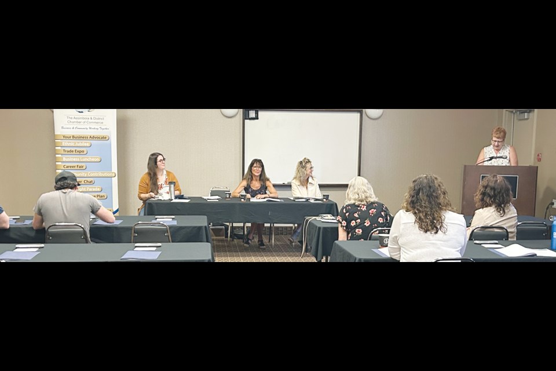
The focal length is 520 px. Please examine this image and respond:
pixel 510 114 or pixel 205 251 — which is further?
pixel 510 114

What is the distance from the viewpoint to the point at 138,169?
26.1 feet

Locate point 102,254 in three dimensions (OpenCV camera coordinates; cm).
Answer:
(-111, 43, 327)

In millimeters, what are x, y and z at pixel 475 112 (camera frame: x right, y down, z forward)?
(3159, -1161, 8242)

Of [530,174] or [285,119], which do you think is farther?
[285,119]

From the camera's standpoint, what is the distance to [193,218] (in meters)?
5.21

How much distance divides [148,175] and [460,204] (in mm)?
5376

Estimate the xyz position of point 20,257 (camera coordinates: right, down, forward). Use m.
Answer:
(-1.55, 0.43, 3.12)

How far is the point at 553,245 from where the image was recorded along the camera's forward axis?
359 centimetres

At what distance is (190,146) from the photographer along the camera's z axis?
8.00 m

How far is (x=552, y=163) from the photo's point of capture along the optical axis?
7.14 meters

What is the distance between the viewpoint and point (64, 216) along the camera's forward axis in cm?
422

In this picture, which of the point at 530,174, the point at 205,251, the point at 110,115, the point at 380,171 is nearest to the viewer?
the point at 205,251

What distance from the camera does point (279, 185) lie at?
8.12 m

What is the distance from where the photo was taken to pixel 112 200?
289 inches

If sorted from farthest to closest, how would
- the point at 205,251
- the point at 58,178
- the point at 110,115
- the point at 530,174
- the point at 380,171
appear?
the point at 380,171 > the point at 110,115 > the point at 530,174 > the point at 58,178 > the point at 205,251

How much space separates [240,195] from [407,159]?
321cm

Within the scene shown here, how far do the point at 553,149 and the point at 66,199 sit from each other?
20.6 feet

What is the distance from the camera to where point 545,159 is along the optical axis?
7.32 metres

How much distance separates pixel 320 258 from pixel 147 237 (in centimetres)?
163

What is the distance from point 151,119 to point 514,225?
544cm

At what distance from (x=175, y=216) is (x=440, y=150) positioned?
5029 millimetres

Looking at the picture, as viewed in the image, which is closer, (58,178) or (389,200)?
(58,178)
